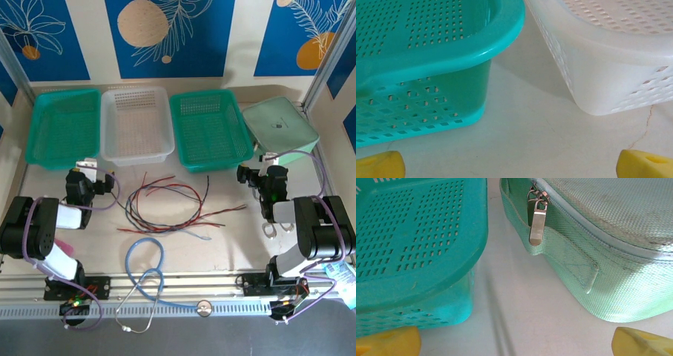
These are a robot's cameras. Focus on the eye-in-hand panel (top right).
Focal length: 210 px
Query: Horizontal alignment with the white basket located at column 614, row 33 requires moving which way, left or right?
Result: right
